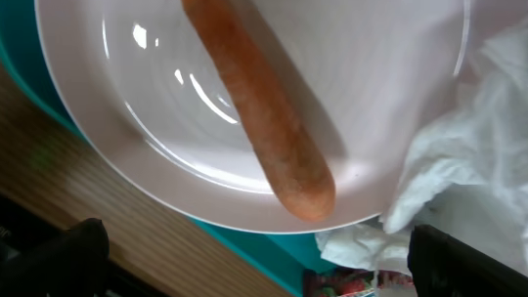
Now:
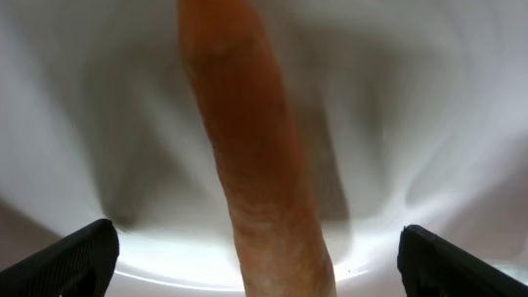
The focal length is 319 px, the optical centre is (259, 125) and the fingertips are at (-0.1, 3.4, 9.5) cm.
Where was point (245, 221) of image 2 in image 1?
[234, 98]
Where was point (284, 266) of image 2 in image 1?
[263, 126]
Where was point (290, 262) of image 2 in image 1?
[266, 123]
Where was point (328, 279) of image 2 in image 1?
[305, 146]
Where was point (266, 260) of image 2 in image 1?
[253, 124]
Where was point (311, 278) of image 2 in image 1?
[286, 138]
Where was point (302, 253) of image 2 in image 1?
[272, 116]
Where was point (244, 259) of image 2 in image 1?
[248, 131]
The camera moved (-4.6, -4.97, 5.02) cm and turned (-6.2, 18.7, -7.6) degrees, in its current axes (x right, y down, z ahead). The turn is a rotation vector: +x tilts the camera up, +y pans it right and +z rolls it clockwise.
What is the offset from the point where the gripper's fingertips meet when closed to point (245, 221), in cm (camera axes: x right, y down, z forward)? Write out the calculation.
In image 1: (234, 98)
Lens distortion: small
Without the rotation = (234, 98) rotated by (6.2, -18.7, 7.6) degrees = (128, 48)
Disparity in y = 48 - 221 = -173 px
Pixels from centre = 48 - 125 = -77 px
Depth = (focal length * move down - pixels from centre * move ahead) / disparity = (319 * (-4.97) - (-77) * 5.02) / (-173) = (-1585.43 - (-386.54)) / (-173) = -1198.89 / (-173) = 6.9 cm
Right of the camera = (x - centre x) * depth / focal length = (245 - 259) * 6.9 / 319 = -0.3 cm
Down from the camera = (y - centre y) * depth / focal length = (221 - 125) * 6.9 / 319 = 2.1 cm
Offset = (right, down, depth) - fingertips = (-0.3, 2.1, 6.9) - (-0.1, 3.4, 9.5) = (-0.2, -1.3, -2.6) cm
Would closing now pinch that exact spot? no
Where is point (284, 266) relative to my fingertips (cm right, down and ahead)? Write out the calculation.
In image 1: (263, 126)
Lens distortion: small
Without the rotation = (263, 126) rotated by (6.2, -18.7, 7.6) degrees = (158, 84)
Disparity in y = 84 - 266 = -182 px
Pixels from centre = 84 - 125 = -41 px
Depth = (focal length * move down - pixels from centre * move ahead) / disparity = (319 * (-4.97) - (-41) * 5.02) / (-182) = (-1585.43 - (-205.82)) / (-182) = -1379.61 / (-182) = 7.6 cm
Right of the camera = (x - centre x) * depth / focal length = (284 - 259) * 7.6 / 319 = 0.6 cm
Down from the camera = (y - centre y) * depth / focal length = (266 - 125) * 7.6 / 319 = 3.4 cm
Offset = (right, down, depth) - fingertips = (0.6, 3.4, 7.6) - (-0.1, 3.4, 9.5) = (0.7, 0.0, -1.9) cm
Would closing now pinch that exact spot? yes
